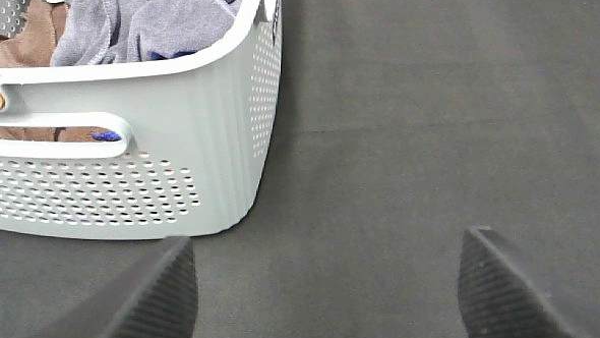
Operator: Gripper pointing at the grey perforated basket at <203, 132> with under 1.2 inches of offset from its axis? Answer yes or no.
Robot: no
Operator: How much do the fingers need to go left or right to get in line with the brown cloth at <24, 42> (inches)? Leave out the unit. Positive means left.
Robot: 10.2
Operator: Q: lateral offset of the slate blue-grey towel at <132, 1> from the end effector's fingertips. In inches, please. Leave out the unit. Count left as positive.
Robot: 6.4
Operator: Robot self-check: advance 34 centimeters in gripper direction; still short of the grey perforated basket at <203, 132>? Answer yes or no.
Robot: no
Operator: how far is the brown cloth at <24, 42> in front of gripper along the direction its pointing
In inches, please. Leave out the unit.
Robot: 13.8
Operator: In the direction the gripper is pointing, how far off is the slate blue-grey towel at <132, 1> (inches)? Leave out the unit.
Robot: 14.1
